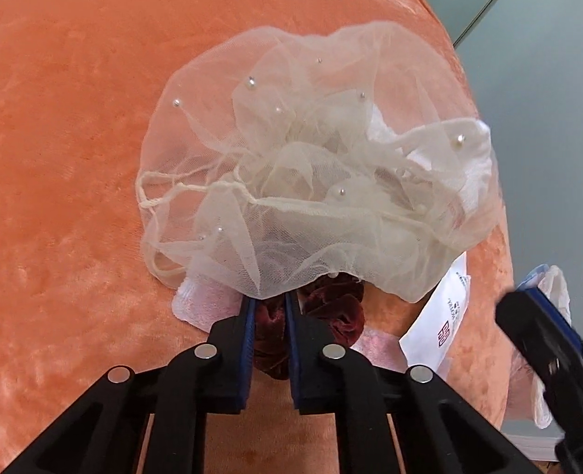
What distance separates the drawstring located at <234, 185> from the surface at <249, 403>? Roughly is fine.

about 12cm

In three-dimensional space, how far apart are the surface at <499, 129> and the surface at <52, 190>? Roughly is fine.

about 167cm

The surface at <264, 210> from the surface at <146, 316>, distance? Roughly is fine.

about 9cm

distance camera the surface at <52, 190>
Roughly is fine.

about 13cm

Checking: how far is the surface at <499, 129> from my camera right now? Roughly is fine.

about 112cm

